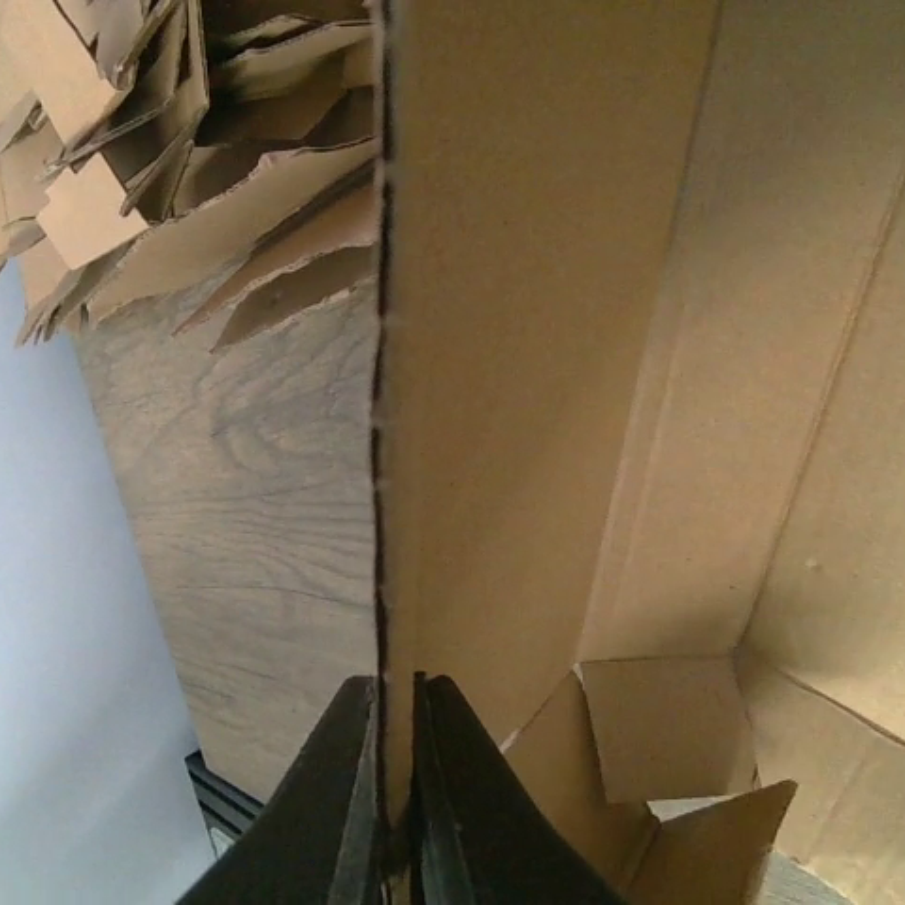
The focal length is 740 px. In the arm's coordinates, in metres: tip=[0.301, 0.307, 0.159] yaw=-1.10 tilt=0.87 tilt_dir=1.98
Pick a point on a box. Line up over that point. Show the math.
Box: at (685, 404)
Going straight down, the gripper lands at: (839, 453)
Offset right in the image: about -0.037 m
Offset up in the image: about 0.004 m
Image right, in the arm's axes = (cos(yaw), sin(yaw)) = (cos(-1.10), sin(-1.10)) = (0.454, -0.891)
Image up, in the arm's axes = (-sin(yaw), cos(yaw)) = (0.891, 0.454)
Move = offset right * image right + offset up * image up = -0.037 * (0.454, -0.891) + 0.004 * (0.891, 0.454) = (-0.013, 0.035) m
New position = tip + move = (0.301, 0.307) + (-0.013, 0.035) = (0.288, 0.342) m
Distance to move = sqrt((-0.013)^2 + 0.035^2) = 0.037 m
Lined up before moving (within 0.02 m)? 0.037 >= 0.02, so no
